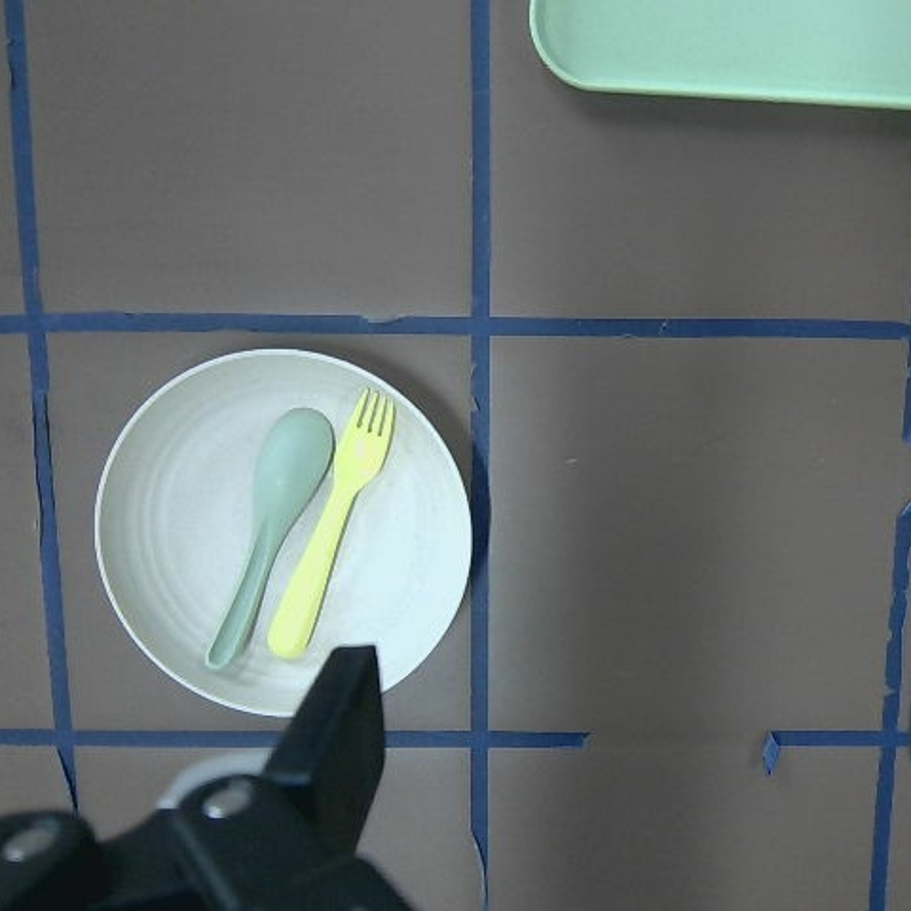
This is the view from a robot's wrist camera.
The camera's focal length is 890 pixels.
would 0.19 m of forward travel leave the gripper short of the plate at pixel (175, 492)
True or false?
true
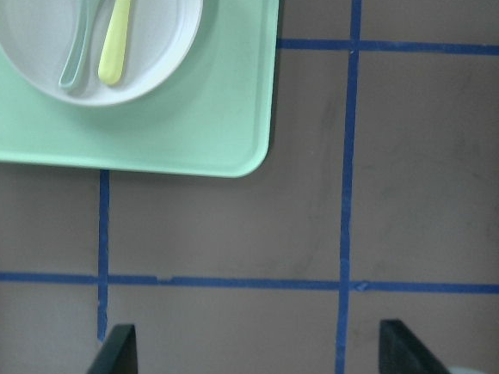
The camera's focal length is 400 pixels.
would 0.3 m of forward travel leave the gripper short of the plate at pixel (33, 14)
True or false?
false
